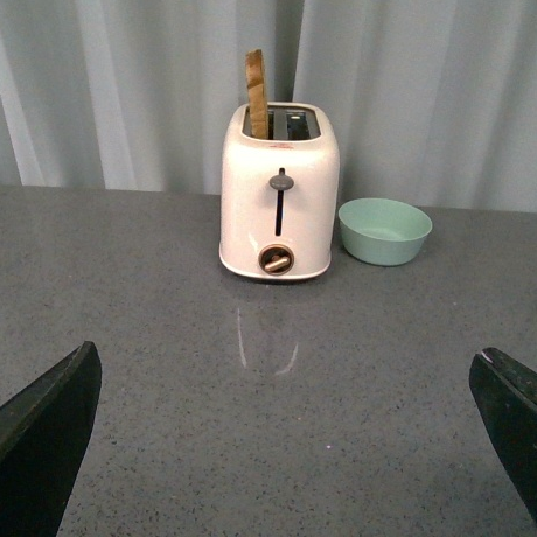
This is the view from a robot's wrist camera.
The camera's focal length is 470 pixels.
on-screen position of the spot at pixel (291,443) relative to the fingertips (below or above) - below
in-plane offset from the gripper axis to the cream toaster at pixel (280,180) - 3.2 cm right, then 9.0 cm down
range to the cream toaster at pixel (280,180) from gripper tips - 37.4 cm
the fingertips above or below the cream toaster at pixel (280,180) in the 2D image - below
